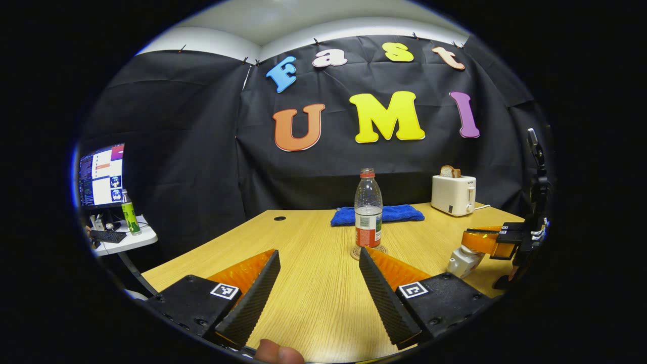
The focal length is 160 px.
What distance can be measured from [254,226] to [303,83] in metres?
0.879

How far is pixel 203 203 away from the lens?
24.71 inches

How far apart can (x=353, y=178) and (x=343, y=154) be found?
5.31 inches

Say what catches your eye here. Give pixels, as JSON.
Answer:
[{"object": "water bottle", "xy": [368, 212]}]

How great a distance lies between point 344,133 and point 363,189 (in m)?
0.514

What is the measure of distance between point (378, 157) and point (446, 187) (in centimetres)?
34.7

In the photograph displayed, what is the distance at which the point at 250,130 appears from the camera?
31.79 inches

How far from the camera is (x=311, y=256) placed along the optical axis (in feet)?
1.118

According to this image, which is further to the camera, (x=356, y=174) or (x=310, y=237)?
(x=356, y=174)

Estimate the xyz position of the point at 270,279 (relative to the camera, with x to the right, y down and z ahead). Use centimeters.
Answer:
(-4.1, 8.3, 10.2)

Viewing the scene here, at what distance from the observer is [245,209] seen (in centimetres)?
83.6

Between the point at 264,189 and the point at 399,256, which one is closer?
the point at 399,256

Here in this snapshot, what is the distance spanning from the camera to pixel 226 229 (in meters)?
0.723

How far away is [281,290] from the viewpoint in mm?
219

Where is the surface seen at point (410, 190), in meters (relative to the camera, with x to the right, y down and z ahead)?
(0.419, 0.025, 0.691)

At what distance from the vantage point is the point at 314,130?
0.756 m

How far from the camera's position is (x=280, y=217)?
0.657 metres
